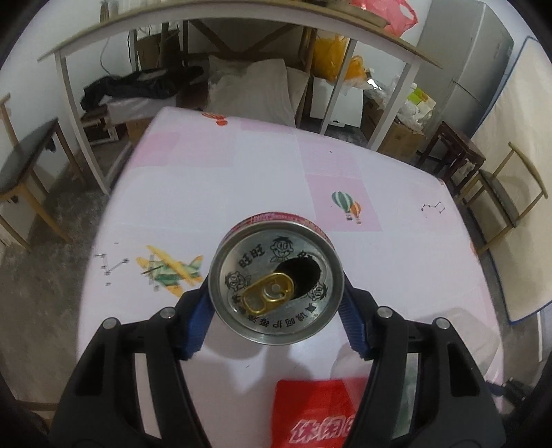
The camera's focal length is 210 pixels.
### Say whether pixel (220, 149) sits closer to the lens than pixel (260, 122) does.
Yep

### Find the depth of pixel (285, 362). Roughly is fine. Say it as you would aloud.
One hundred fifty-three millimetres

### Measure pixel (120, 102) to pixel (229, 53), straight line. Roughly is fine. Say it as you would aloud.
Eight hundred forty-one millimetres

